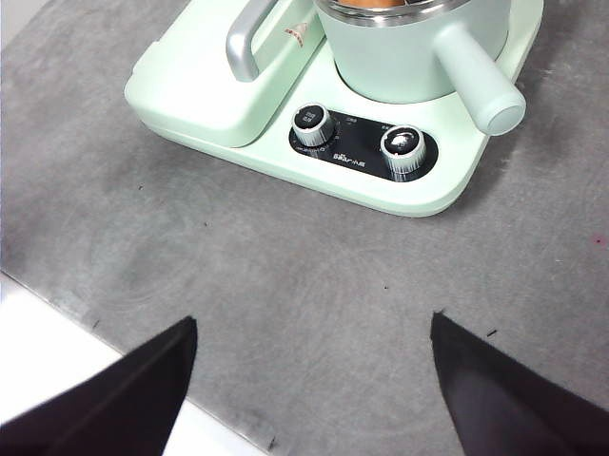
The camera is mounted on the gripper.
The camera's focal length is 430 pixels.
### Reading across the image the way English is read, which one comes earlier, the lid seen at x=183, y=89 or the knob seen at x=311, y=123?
The lid.

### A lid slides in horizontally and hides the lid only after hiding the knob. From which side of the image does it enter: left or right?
Right.

